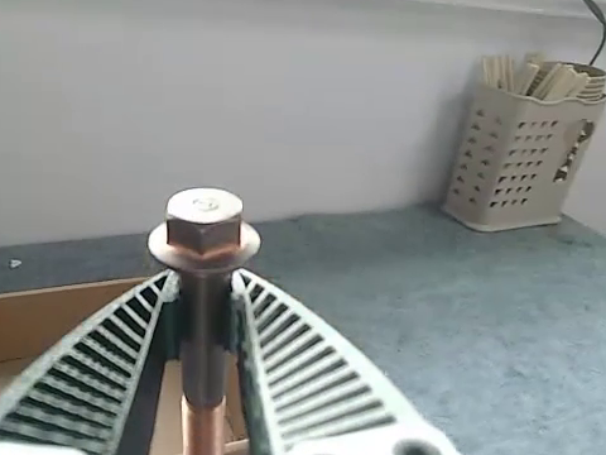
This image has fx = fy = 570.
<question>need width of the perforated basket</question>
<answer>roughly 13.7 cm</answer>
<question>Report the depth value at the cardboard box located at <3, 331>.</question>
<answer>roughly 36.2 cm</answer>
